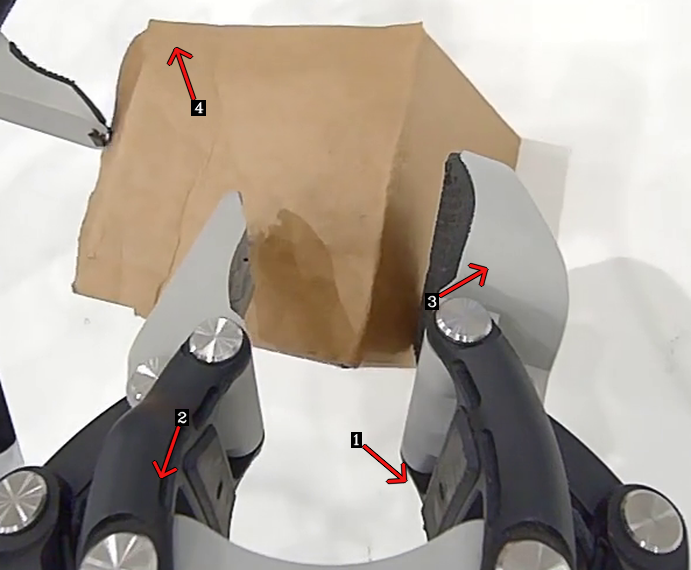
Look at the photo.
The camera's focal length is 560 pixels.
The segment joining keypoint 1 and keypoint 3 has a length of 13.5 cm.
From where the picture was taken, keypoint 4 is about 15.3 cm away.
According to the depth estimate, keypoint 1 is 20.1 cm from the camera.
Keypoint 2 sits 7.3 cm from the camera.
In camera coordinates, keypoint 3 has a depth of 8.4 cm.
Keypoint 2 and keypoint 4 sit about 12.4 cm from each other.
